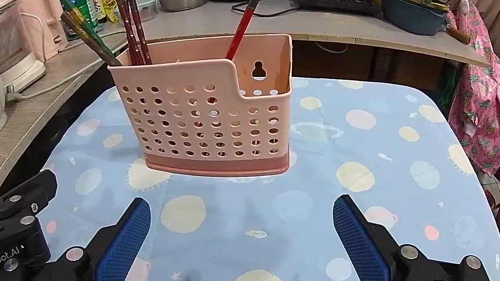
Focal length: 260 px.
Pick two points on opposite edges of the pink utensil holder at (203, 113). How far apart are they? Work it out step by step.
Actual span ≈ 16.1 cm
Edge pixels: (199, 37), (205, 175)
Span in the image = √((205 - 199)² + (175 - 37)²) = 138 px
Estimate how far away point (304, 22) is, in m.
0.618
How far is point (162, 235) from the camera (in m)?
0.244
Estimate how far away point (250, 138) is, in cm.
26.8
